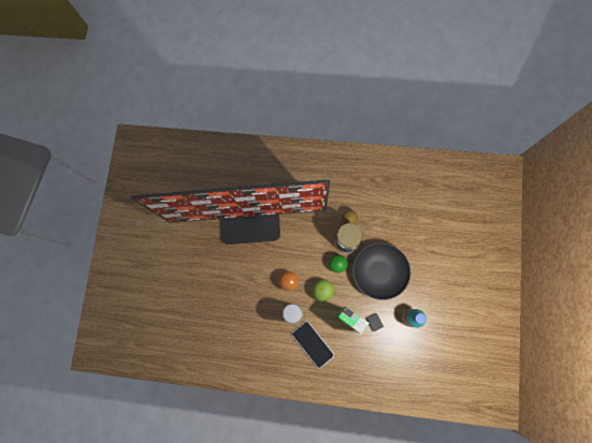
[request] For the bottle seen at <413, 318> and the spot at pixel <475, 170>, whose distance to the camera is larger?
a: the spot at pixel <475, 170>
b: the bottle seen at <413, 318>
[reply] a
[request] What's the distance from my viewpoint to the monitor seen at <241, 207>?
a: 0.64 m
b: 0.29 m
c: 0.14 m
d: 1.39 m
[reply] d
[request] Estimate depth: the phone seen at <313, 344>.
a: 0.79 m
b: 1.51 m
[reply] b
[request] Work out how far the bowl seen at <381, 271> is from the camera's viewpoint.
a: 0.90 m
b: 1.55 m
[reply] b
